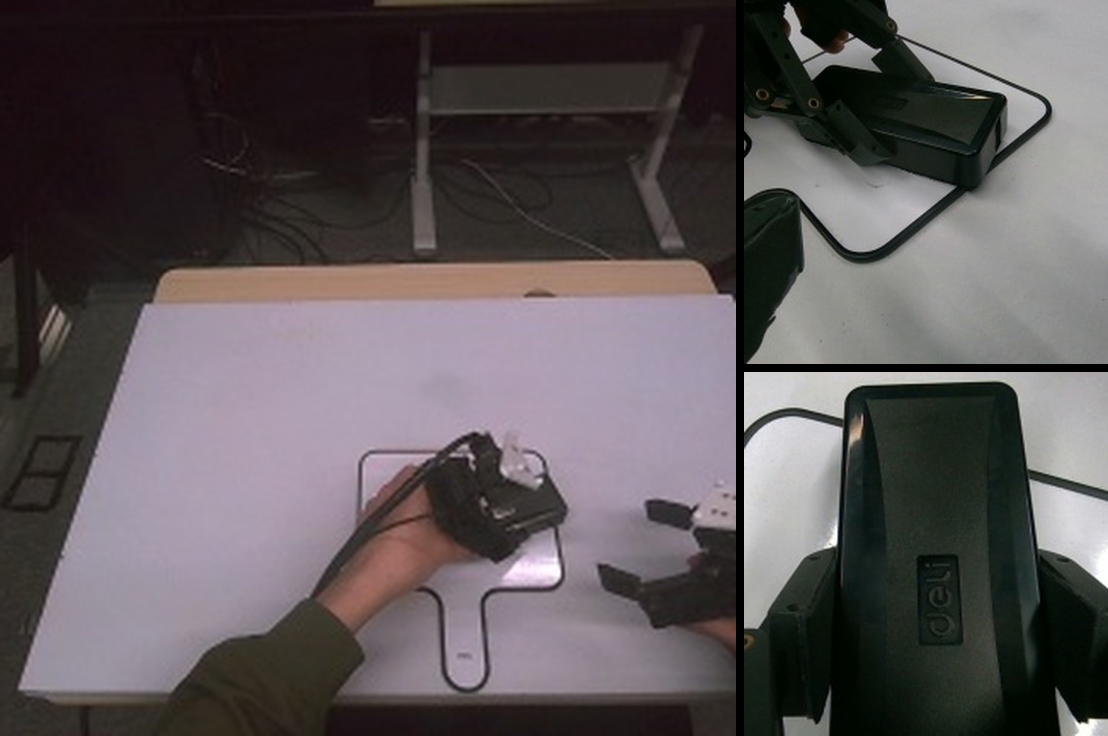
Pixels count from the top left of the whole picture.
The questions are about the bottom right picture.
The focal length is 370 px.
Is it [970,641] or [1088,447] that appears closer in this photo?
[970,641]

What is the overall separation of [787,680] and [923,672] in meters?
0.027

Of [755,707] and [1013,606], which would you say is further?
[1013,606]

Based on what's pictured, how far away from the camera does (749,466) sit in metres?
0.140

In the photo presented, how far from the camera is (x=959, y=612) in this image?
0.261 feet

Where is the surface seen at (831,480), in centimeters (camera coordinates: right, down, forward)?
(-3.5, -2.8, 13.6)

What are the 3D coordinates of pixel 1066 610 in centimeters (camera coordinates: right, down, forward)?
(2.8, 1.1, 7.5)

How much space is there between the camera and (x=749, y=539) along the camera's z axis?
131 millimetres

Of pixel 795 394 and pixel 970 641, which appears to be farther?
pixel 795 394

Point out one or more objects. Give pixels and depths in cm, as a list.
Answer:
- black box (936, 560): 8.3 cm

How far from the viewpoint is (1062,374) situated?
0.149 metres

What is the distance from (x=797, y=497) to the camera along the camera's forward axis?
0.442ft

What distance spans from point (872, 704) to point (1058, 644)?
0.130ft

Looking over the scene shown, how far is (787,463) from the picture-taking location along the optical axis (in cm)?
13.9

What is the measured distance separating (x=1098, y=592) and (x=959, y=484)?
0.124 ft

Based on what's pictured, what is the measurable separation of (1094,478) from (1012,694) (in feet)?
0.300

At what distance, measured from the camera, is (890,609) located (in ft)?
0.260

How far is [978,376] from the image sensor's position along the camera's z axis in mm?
150
